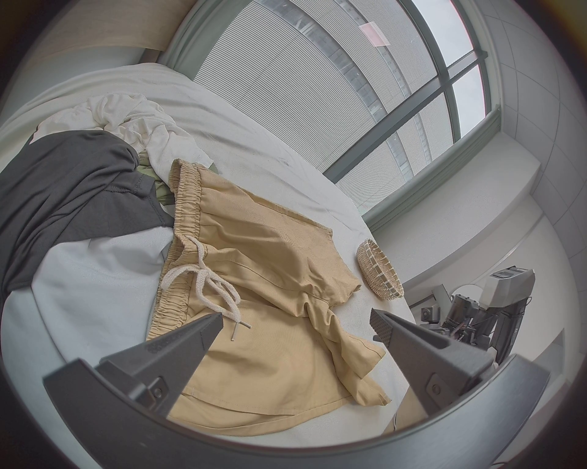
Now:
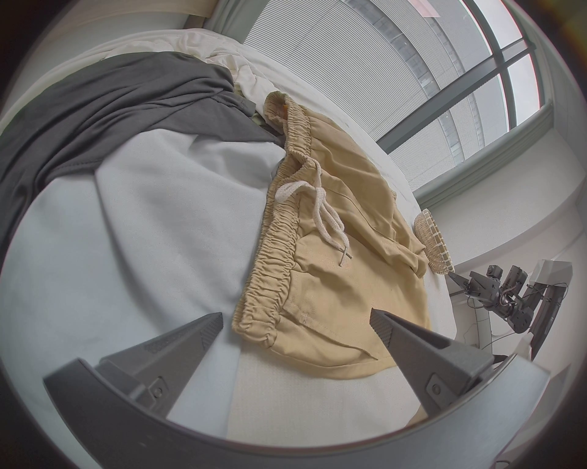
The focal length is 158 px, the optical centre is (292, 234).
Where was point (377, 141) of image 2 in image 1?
[325, 171]
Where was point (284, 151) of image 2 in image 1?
[172, 233]
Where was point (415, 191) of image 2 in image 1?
[365, 214]
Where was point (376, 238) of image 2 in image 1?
[281, 301]
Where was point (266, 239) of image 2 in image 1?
[152, 326]
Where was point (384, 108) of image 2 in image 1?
[330, 140]
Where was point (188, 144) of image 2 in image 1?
[85, 248]
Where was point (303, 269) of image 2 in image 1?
hidden
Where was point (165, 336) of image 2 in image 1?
on the gripper
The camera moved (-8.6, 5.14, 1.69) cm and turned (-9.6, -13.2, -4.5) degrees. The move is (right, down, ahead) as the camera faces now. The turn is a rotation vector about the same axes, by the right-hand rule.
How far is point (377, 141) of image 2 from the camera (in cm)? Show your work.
In image 1: (325, 171)
Lens distortion: too large to triangulate
Depth by eye ≈ 119.9 cm
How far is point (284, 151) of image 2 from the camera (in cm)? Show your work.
In image 1: (172, 233)
Lens distortion: too large to triangulate
Depth by eye ≈ 15.4 cm
